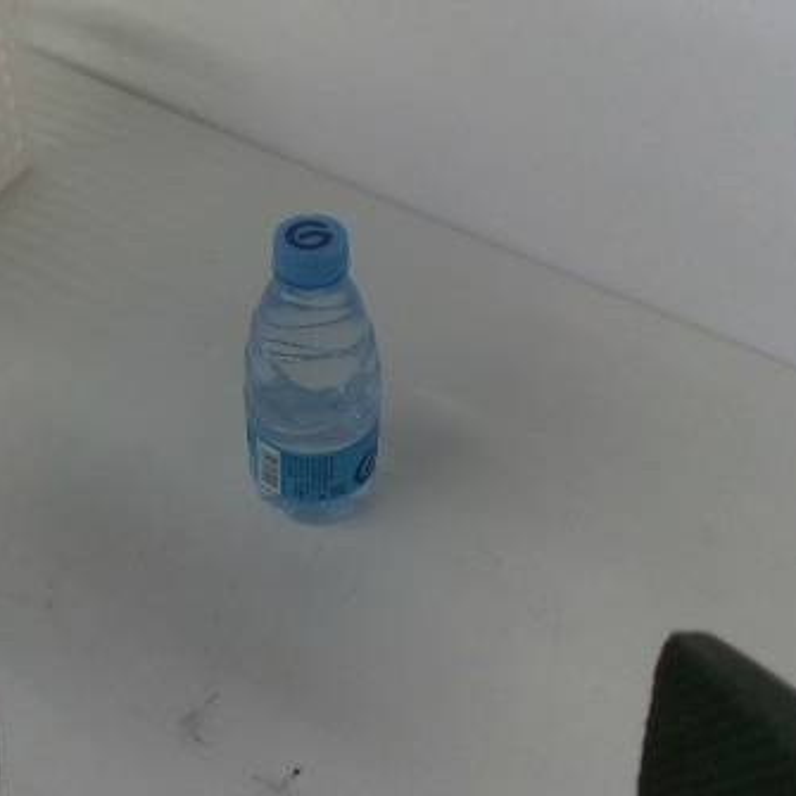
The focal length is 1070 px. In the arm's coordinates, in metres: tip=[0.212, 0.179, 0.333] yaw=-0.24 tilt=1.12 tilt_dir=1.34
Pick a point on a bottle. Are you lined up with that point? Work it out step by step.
Bottle: at (317, 378)
Spot straight below the gripper: below the picture
Offset right in the picture ≈ 0.011 m
Offset up in the picture ≈ 0.278 m
Picture right, in the arm's axes = (cos(yaw), sin(yaw)) = (cos(-0.24), sin(-0.24)) = (0.971, -0.238)
Picture up, in the arm's axes = (-sin(yaw), cos(yaw)) = (0.238, 0.971)
Move = offset right × picture right + offset up × picture up = 0.011 × (0.971, -0.238) + 0.278 × (0.238, 0.971) = (0.077, 0.267) m
Goal = tip + move = (0.212, 0.179) + (0.077, 0.267) = (0.289, 0.446) m
Length of the move = √(0.077² + 0.267²) = 0.278 m
Lined up (within 0.02 m)? 0.278 ≥ 0.02, so no
